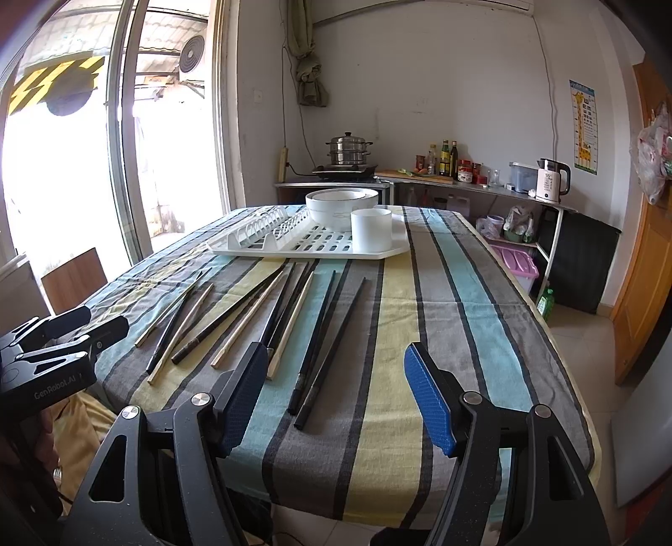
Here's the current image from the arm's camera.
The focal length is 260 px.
Q: Where along the depth axis is the surface at <300, 174>, counting from the camera, in inches? No need to be exact.
A: 70 inches
Q: The surface at <300, 174> and the surface at <321, 162>: distance, in inches? No need to be exact.
A: 9 inches
Q: How far is it from the surface at <521, 325> over to the surface at <219, 426>, in inches? No need to be exact.
A: 12 inches
Q: How much distance separates the camera from the surface at <521, 325>, in inches? No need to be exact.
A: 10 inches
Q: Estimate the distance that separates the surface at <346, 307> and the surface at <168, 379>. I need it in inches. No need to be exact.
A: 8 inches
